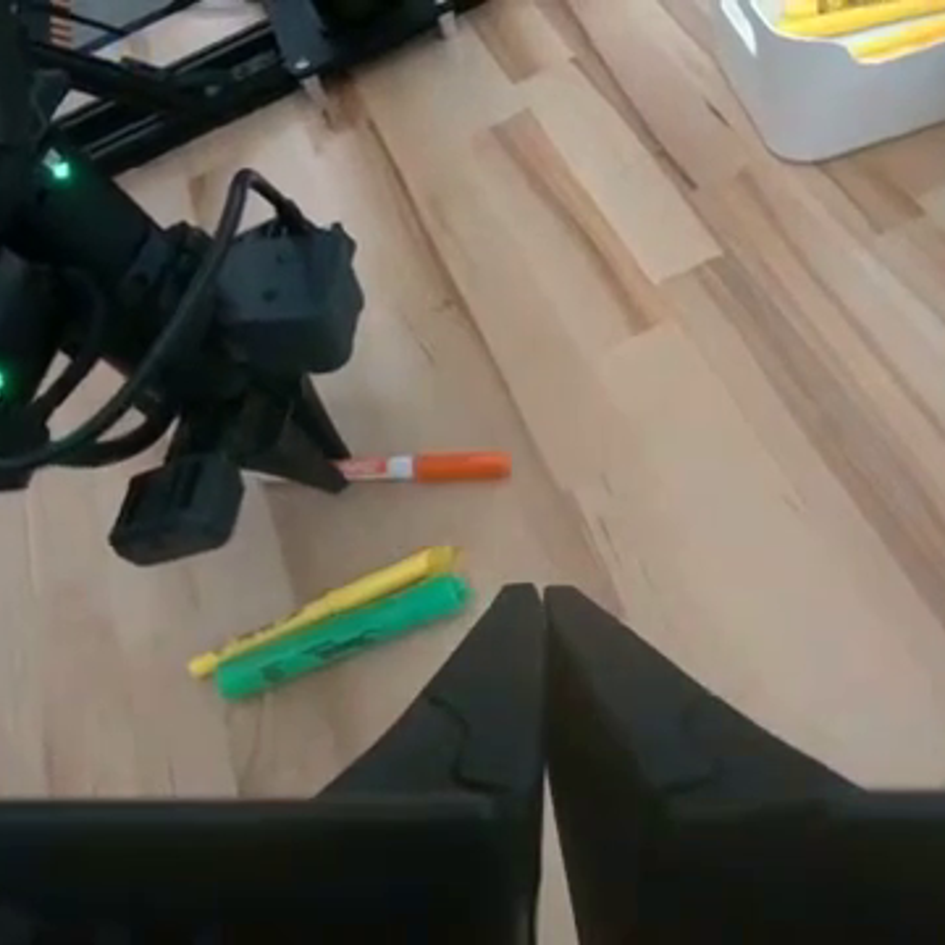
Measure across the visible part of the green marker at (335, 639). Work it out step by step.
True size ≈ 11.9 cm
Opposite edges: (219, 686), (465, 587)
Apparent size = √((465 - 219)² + (686 - 587)²) = 265 px
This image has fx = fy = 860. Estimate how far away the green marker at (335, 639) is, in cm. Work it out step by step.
Depth = focal length × true size / apparent size = 860 × 11.9 / 265 = 38.6 cm
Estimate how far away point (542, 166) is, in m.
0.518
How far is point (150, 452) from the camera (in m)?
0.479
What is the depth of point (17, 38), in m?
0.272
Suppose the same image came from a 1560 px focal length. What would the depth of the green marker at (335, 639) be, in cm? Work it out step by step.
Depth = focal length × true size / apparent size = 1560 × 11.9 / 265 = 70.1 cm
